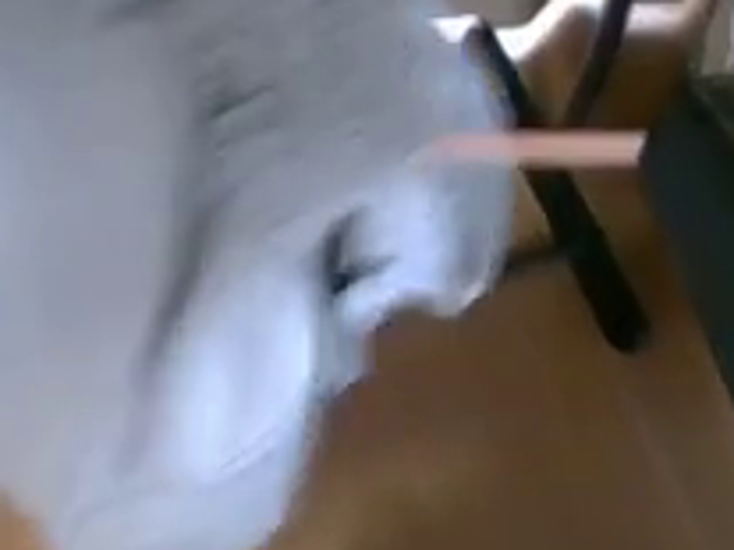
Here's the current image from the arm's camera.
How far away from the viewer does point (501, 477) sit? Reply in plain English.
Looking through the camera, point (501, 477) is about 45.2 inches away.
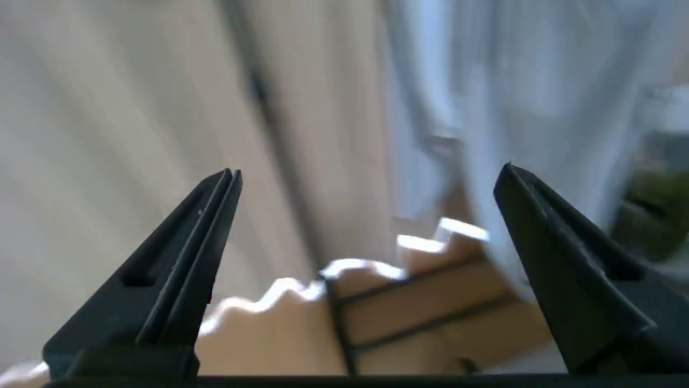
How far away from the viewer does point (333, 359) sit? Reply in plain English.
Looking through the camera, point (333, 359) is about 34.2 inches away.
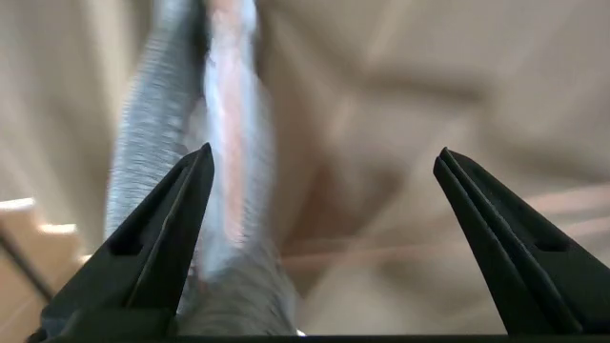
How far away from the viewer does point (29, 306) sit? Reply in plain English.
Looking through the camera, point (29, 306) is about 33.2 inches away.
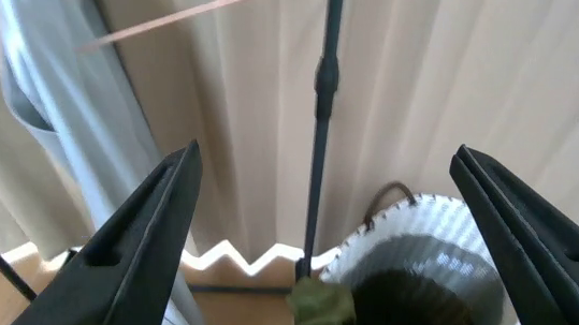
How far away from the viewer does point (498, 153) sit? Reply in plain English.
Looking through the camera, point (498, 153) is about 30.5 inches away.
